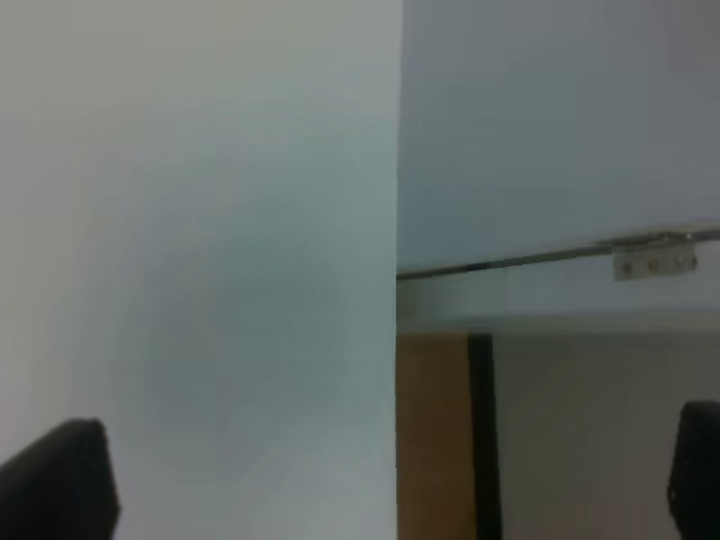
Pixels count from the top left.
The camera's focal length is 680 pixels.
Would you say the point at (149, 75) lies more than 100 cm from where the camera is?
no
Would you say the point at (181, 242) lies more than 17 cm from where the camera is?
yes
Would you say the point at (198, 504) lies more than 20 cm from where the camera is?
yes
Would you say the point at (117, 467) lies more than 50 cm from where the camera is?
no
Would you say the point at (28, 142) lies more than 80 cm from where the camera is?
no
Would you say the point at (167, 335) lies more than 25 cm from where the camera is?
yes
